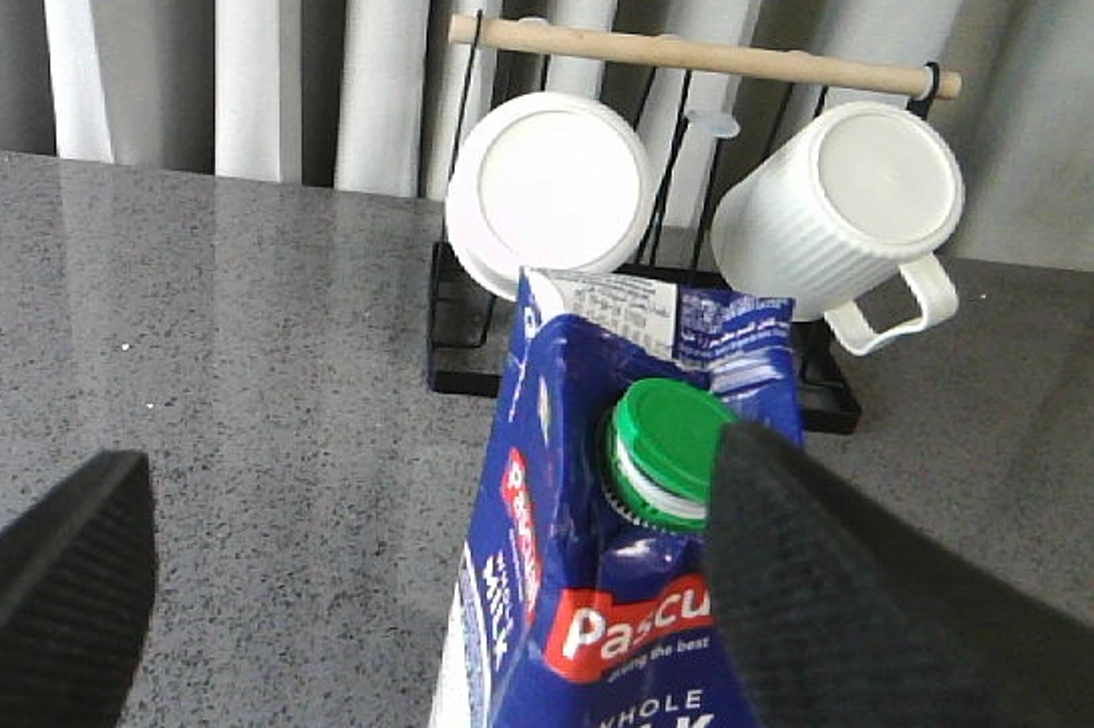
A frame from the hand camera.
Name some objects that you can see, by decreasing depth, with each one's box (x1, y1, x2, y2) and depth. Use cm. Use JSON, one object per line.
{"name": "white mug", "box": [712, 101, 963, 356], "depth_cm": 42.6}
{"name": "white mug", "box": [446, 93, 656, 300], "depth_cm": 41.6}

